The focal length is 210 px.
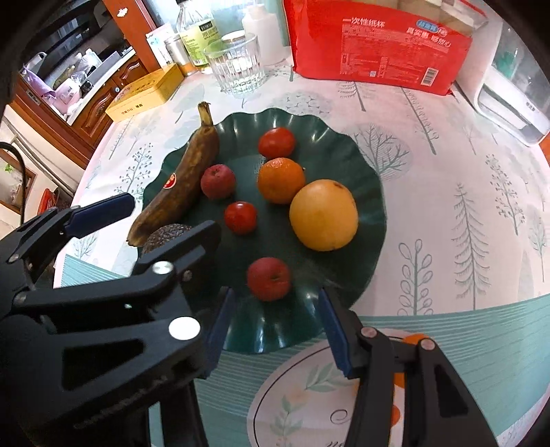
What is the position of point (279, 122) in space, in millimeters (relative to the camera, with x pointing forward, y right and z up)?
(202, 4, 123)

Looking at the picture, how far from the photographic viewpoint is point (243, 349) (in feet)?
0.451

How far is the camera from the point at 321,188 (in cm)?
13.8

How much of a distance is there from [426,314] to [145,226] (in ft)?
0.874

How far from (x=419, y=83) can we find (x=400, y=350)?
1.216 ft

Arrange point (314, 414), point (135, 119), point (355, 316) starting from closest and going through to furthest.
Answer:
1. point (355, 316)
2. point (314, 414)
3. point (135, 119)

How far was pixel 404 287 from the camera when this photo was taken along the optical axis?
15.5 centimetres

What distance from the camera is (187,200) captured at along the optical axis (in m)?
0.191

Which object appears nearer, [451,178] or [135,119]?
[451,178]

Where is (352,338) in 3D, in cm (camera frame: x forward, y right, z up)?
(7.3, 3.1, -4.1)

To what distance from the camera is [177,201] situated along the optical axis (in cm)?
18.3

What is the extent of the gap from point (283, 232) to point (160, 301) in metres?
0.130

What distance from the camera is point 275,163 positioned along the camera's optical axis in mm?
160

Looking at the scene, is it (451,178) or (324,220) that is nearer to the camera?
(324,220)

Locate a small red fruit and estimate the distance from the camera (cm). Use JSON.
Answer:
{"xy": [269, 279], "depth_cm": 14.3}

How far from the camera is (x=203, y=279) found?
0.158 m

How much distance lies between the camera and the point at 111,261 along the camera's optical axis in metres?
0.214

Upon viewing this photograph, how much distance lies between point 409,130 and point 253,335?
0.934 feet
